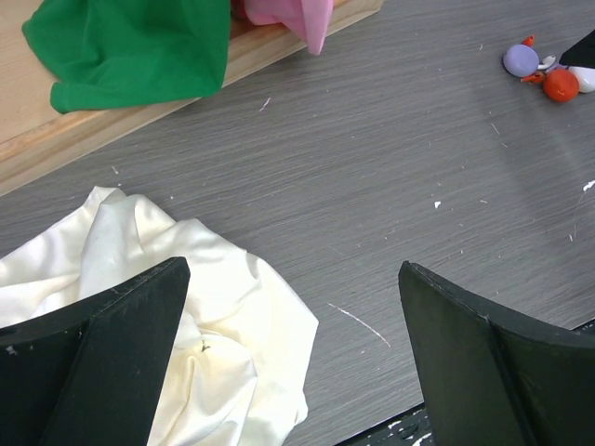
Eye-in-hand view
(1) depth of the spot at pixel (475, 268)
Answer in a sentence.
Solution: The camera is 42.5 cm from the spot at pixel (475, 268).
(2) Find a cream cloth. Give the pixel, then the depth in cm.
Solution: (228, 297), 31.3 cm
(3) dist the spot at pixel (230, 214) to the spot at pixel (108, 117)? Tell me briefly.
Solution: 15.3 cm
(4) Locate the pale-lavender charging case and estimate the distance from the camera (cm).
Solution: I can't tell, because I don't see any pale-lavender charging case.
